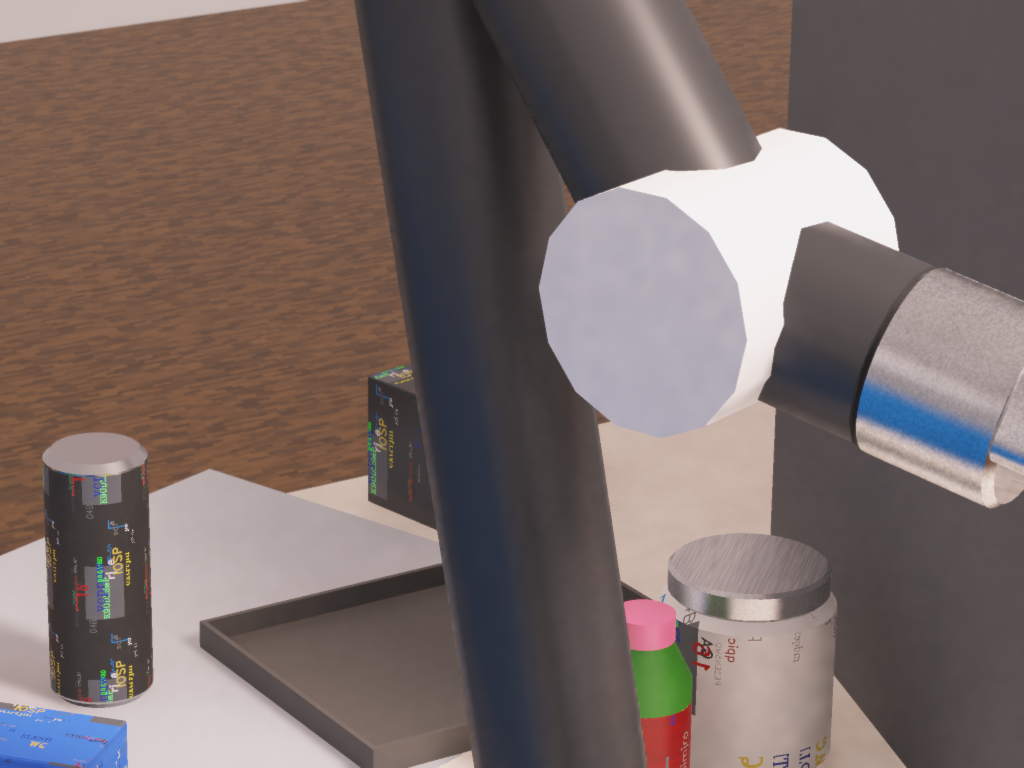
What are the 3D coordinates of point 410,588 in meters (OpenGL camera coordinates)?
(-0.056, -0.113, -1.911)

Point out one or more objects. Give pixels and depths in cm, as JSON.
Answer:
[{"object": "jar", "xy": [755, 649], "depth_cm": 167.0}]

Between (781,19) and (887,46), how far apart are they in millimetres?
5282

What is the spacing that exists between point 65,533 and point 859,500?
402 mm

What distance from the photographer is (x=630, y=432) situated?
7.080 feet

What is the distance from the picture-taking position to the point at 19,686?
1.800 m

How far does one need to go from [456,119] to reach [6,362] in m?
3.772

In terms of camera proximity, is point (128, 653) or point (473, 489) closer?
point (473, 489)

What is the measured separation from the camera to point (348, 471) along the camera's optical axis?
459.4 centimetres

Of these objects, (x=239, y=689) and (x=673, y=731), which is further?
(x=239, y=689)

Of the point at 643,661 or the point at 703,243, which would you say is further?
the point at 643,661

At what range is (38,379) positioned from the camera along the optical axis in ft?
16.109

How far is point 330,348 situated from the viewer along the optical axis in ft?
16.563

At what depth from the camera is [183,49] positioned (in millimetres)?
6637

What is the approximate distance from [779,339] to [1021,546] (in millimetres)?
424

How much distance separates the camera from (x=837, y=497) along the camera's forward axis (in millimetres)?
1799

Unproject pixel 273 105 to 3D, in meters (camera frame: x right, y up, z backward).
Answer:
(-0.431, 0.504, -6.273)

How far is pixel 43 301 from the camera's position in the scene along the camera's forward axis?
17.159 feet
